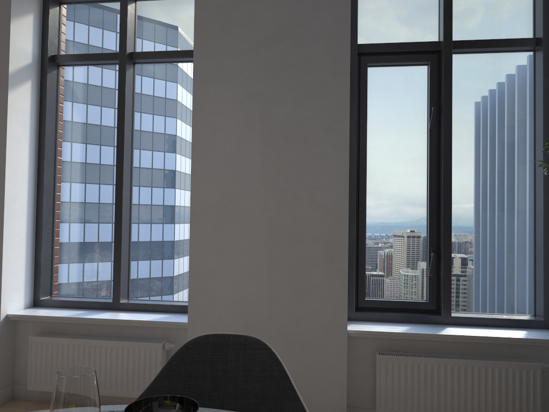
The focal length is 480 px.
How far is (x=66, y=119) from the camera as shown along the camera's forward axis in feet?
12.1

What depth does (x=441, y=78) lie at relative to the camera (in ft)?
10.6

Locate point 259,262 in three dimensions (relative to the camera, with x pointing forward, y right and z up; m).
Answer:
(2.96, -0.10, -0.35)

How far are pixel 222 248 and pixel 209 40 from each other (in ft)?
4.38

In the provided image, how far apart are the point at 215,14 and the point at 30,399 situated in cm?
289

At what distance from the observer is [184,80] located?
11.7 ft

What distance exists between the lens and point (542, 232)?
3.07 meters

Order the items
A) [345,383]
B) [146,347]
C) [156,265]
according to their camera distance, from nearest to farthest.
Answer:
[345,383] → [146,347] → [156,265]

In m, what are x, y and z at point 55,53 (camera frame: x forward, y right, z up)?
(3.67, -1.69, 1.17)

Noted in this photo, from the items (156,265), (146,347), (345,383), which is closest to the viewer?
(345,383)

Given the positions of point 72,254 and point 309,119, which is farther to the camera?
point 72,254

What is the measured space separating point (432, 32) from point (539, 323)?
6.77 ft

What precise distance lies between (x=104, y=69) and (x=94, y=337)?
1986mm

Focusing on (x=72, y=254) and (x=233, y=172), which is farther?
(x=72, y=254)

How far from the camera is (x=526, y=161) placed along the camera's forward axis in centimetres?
320

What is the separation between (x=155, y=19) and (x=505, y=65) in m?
2.55

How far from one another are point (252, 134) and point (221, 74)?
44 centimetres

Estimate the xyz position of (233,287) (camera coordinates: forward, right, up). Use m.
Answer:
(2.98, -0.26, -0.51)

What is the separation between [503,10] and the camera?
128 inches

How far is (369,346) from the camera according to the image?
9.83ft

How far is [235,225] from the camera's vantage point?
2.99 metres

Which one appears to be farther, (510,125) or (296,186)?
(510,125)

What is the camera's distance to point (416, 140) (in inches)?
130
